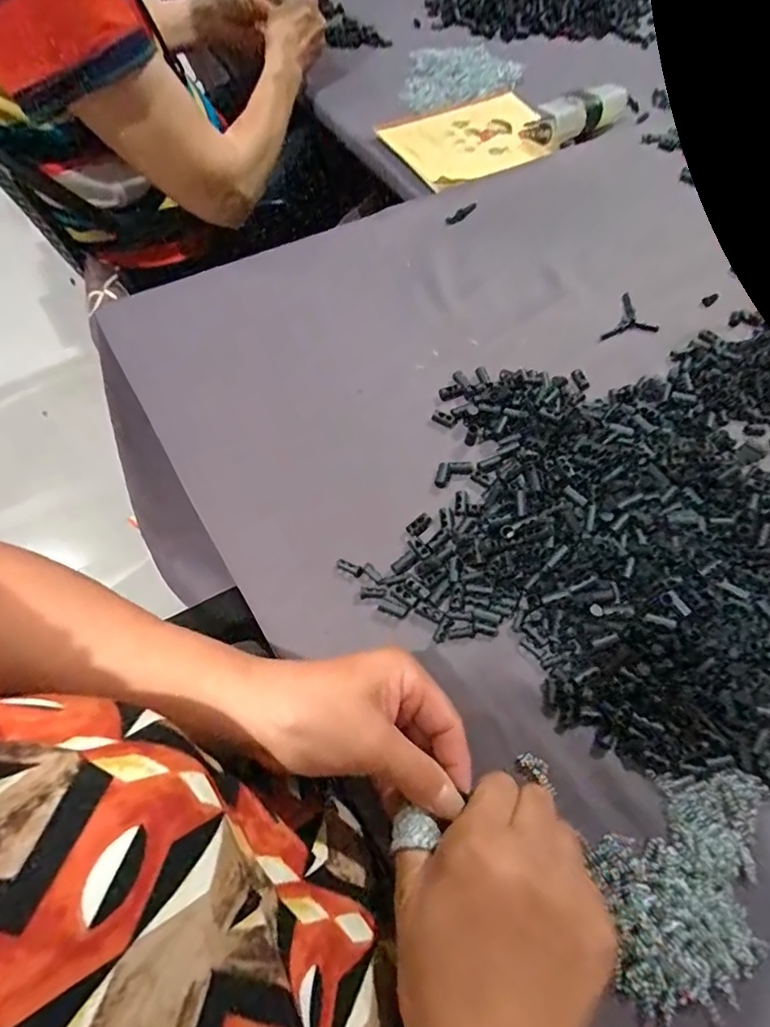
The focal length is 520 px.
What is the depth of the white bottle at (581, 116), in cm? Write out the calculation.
Edge pixels: (522, 138), (628, 93)
True span ≈ 14.3 cm
Apparent span = √((628 − 522)² + (138 − 93)²) = 115 px
Distance = focal length × true span ÷ apparent span = 520 × 14.3 ÷ 115 = 64.7 cm
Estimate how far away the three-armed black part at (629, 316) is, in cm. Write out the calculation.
Edge pixels: (604, 333), (657, 332)
True span ≈ 4.9 cm
Apparent span = √((657 − 604)² + (333 − 332)²) = 53 px
Distance = focal length × true span ÷ apparent span = 520 × 4.9 ÷ 53 = 48.1 cm
